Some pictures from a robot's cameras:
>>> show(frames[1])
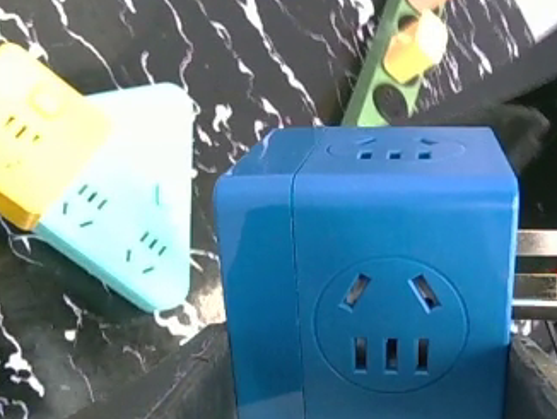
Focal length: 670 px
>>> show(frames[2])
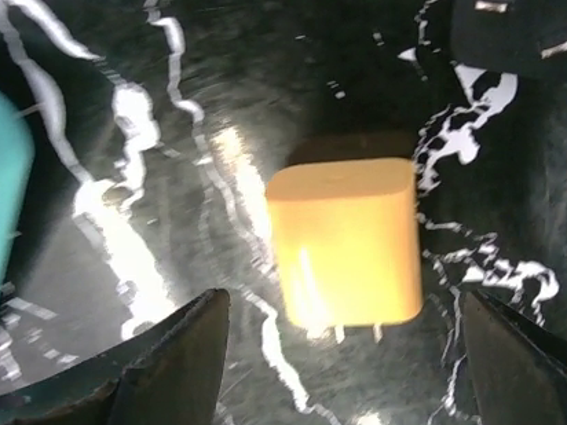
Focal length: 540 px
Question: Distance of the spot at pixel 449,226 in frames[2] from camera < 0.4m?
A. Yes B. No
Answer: A

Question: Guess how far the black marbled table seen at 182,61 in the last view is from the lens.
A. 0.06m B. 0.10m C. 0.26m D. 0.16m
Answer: D

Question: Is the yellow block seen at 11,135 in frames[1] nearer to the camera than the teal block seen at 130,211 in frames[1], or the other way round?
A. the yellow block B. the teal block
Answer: A

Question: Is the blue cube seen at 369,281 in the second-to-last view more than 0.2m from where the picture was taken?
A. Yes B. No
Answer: B

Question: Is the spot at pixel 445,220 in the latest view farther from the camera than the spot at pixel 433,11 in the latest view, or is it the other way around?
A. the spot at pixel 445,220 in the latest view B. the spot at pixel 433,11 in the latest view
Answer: A

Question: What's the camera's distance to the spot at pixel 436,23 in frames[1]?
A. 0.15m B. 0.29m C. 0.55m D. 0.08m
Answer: C

